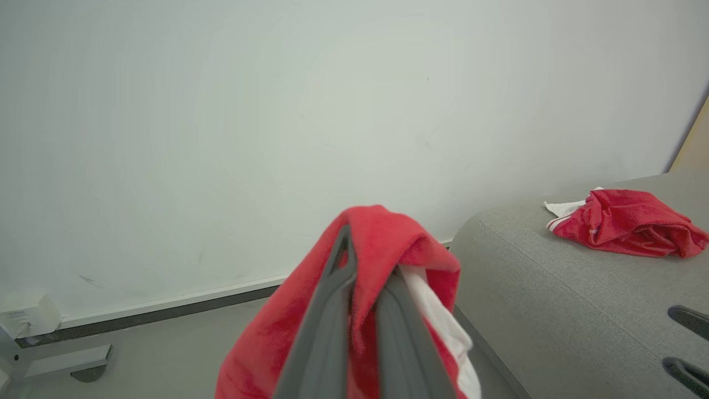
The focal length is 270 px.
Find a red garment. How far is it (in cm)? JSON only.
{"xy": [623, 223], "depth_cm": 43.4}
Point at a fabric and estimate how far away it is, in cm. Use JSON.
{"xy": [565, 303], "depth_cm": 42.8}
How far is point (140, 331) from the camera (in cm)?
70.8
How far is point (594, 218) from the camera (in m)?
0.456
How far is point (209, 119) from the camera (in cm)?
56.5
